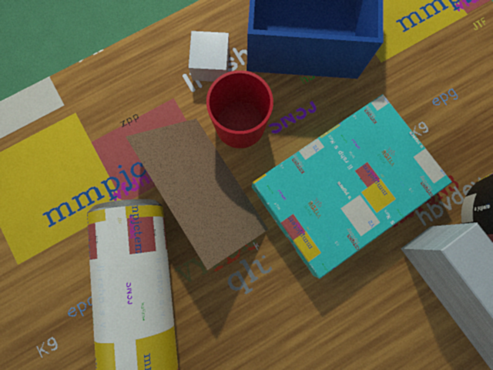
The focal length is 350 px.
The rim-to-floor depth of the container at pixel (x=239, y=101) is 1.8 inches.
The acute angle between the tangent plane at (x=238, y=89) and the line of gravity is 3 deg.
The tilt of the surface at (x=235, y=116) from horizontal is 0 deg.
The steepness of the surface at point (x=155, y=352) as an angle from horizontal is 43 deg.
